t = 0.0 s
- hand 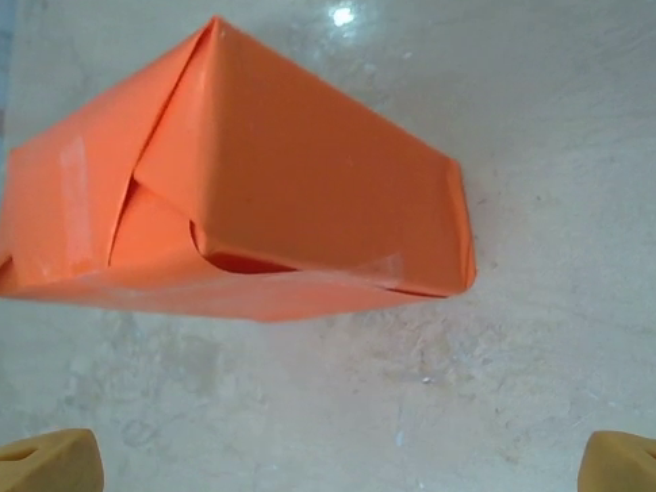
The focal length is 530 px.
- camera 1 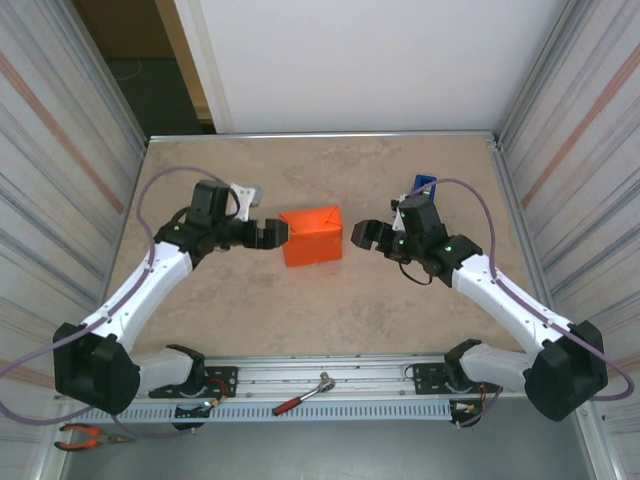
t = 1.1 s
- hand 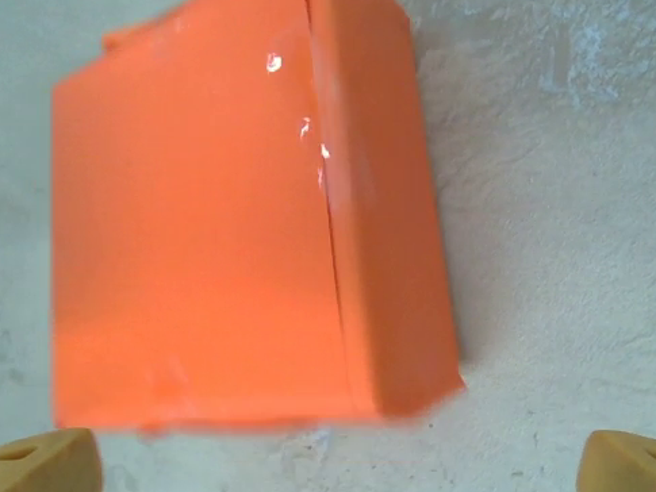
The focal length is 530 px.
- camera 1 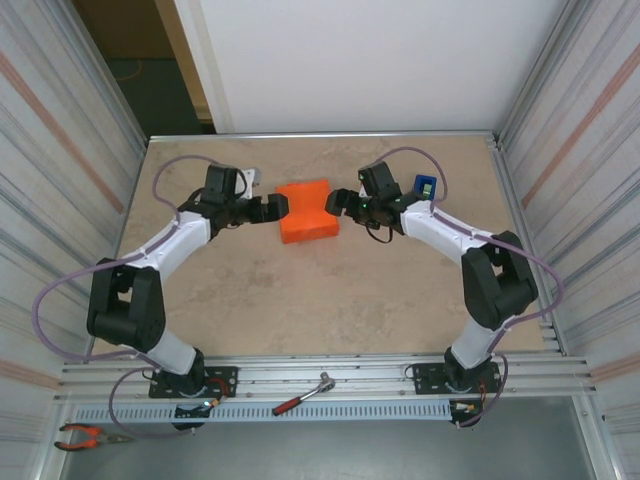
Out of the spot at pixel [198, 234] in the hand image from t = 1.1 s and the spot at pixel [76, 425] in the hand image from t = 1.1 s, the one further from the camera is the spot at pixel [76, 425] in the hand image from t = 1.1 s.
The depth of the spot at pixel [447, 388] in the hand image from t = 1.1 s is 18.4cm.
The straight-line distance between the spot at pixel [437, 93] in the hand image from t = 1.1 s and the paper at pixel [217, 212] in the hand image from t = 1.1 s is 10.4cm.
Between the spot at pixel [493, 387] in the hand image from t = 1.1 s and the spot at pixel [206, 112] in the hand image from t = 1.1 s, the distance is 14.0cm.
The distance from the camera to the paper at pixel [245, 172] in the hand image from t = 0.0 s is 15.1cm.
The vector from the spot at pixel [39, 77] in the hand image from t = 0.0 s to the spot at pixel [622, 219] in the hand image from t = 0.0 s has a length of 62.3cm.
